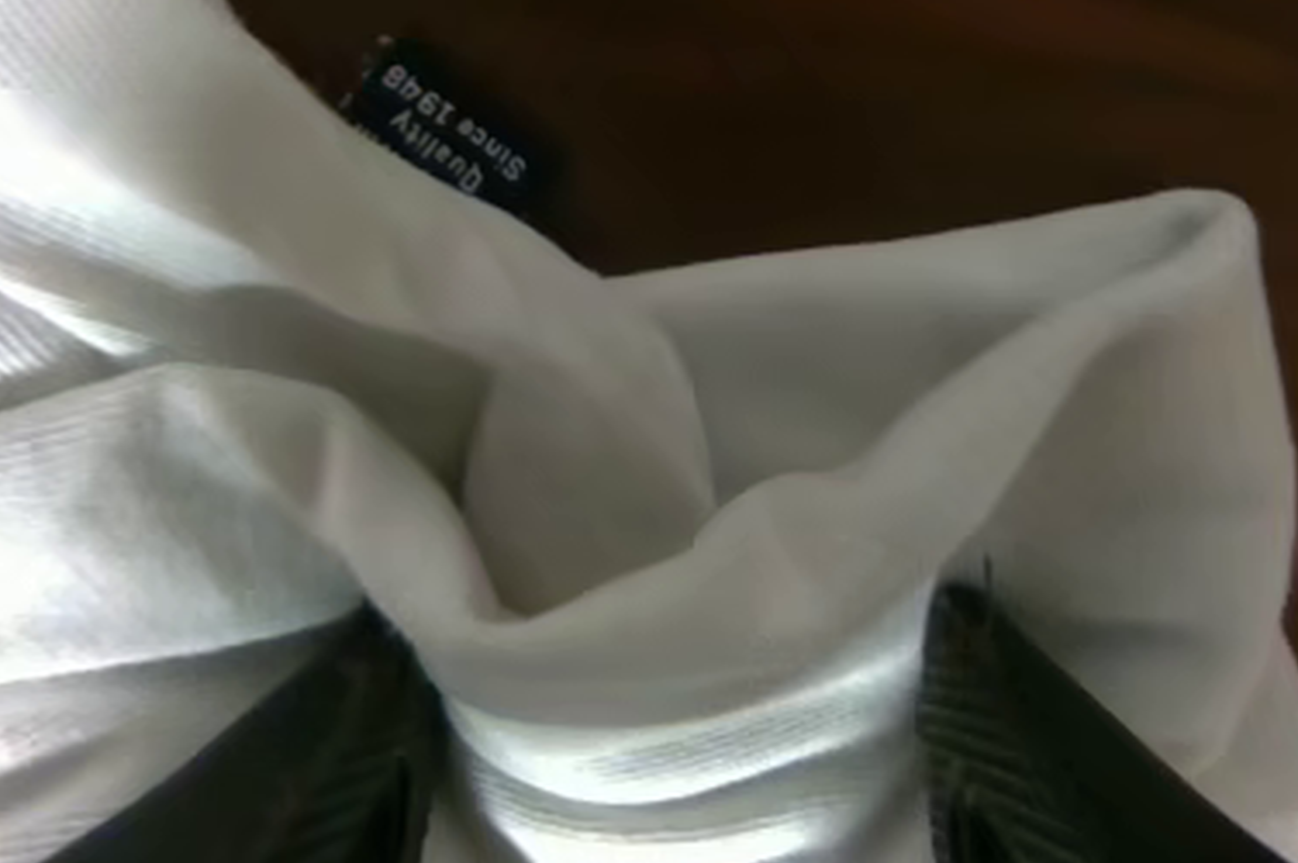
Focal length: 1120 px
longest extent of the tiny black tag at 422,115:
16 mm
